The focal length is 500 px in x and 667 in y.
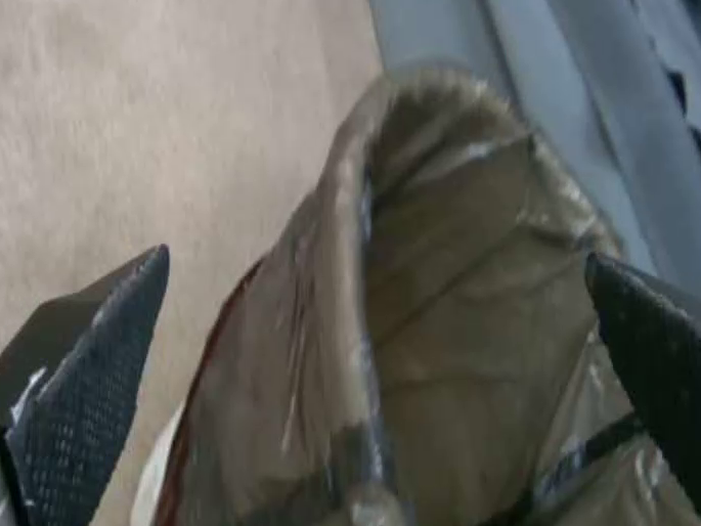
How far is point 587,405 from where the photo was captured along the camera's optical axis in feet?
0.934

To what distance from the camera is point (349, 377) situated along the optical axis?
121 millimetres

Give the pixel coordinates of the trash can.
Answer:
(368,322)

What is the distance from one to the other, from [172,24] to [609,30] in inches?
16.01

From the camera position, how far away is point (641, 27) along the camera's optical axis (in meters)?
0.439

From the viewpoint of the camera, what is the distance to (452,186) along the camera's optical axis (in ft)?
0.852

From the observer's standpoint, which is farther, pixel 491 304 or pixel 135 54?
pixel 135 54

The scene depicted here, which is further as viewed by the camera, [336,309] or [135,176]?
[135,176]

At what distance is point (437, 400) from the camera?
12.77 inches

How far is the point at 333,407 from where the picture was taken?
0.398ft

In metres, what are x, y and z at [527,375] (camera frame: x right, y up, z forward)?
(0.103, -0.049, 0.299)

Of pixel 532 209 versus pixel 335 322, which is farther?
pixel 532 209

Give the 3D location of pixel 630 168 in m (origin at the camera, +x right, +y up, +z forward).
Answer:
(0.231, 0.059, 0.425)

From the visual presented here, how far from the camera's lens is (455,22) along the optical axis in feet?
1.996

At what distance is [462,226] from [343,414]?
0.573ft

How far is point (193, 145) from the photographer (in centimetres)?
44.2

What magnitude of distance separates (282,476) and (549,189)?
18.1cm

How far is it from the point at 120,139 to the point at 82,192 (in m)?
0.053
